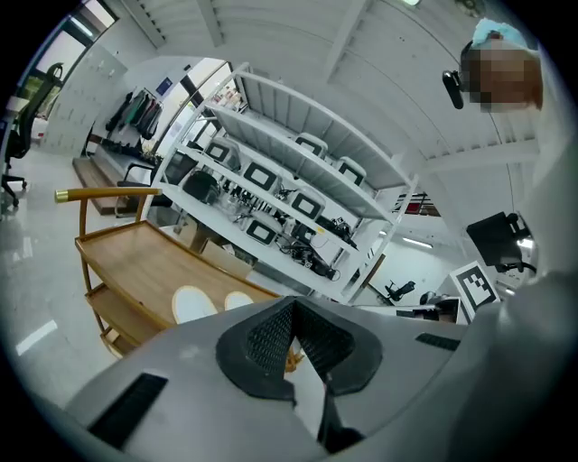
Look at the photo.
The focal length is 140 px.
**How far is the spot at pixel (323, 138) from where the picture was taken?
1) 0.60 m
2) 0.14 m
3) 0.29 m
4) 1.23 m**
4

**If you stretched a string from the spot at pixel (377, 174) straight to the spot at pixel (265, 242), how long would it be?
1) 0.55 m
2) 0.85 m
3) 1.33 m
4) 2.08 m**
3

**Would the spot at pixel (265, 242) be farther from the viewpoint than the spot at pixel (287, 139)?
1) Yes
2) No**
1

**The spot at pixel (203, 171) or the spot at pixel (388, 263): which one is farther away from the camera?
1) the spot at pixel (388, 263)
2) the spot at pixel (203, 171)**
1

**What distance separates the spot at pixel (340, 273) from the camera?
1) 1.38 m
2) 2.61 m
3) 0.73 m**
1

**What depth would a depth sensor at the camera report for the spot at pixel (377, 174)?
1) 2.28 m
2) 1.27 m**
2

